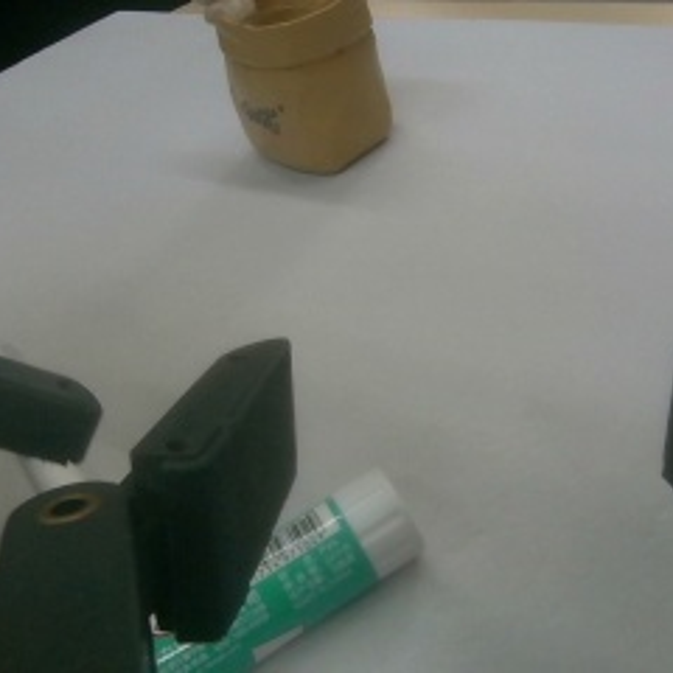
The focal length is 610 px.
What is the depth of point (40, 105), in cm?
46.0
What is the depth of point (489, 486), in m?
0.180
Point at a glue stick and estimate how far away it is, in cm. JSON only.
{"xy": [315, 559], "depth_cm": 14.6}
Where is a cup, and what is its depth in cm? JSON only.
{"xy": [301, 85], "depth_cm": 28.4}
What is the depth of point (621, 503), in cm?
17.0
